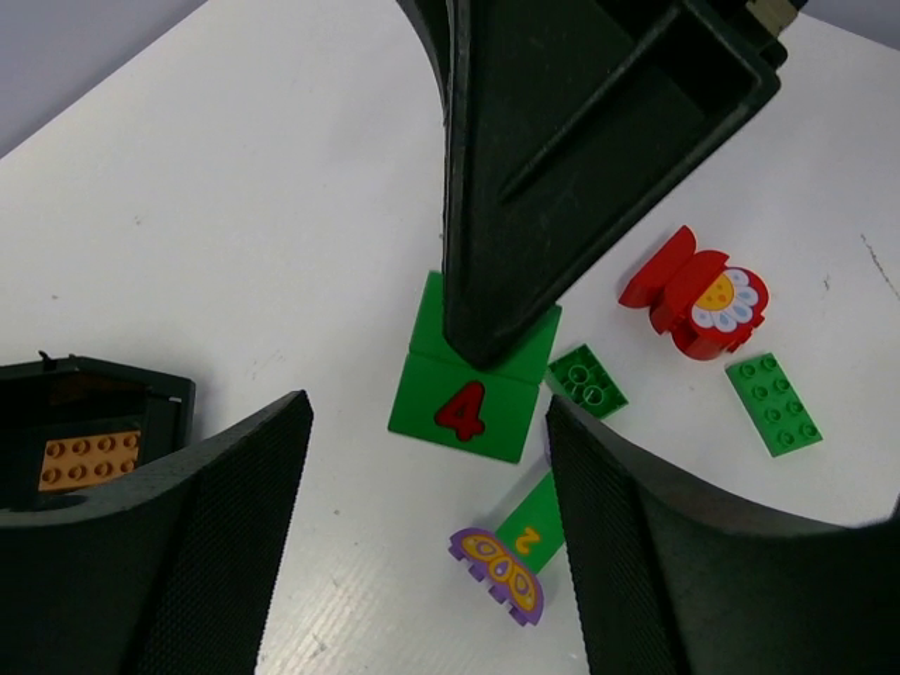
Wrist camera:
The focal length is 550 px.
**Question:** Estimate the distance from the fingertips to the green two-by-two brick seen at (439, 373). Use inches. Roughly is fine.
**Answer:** 1

